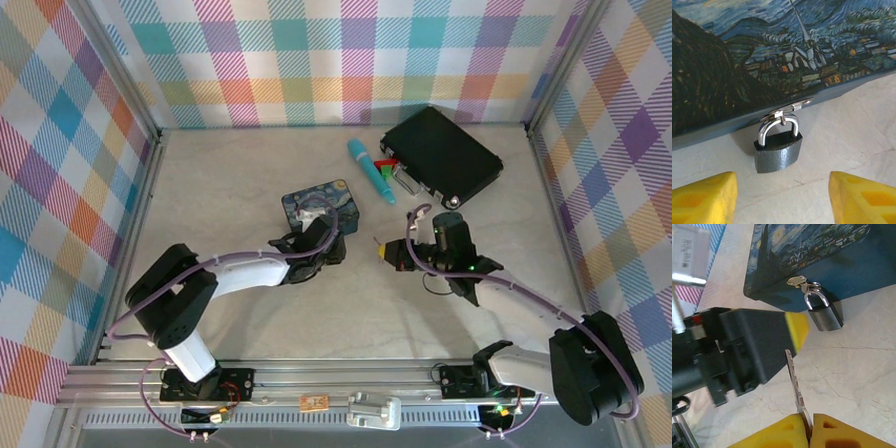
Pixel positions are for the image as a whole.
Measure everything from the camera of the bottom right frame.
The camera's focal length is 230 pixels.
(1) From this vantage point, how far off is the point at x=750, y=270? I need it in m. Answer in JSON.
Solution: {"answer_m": 0.283}
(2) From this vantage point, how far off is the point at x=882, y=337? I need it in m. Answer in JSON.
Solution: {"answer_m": 0.205}
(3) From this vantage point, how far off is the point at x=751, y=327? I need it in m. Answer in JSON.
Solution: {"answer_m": 0.165}
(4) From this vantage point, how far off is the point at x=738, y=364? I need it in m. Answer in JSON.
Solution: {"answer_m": 0.172}
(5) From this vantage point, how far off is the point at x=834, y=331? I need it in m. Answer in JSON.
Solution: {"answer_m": 0.253}
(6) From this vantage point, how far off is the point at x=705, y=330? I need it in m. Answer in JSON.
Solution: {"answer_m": 0.175}
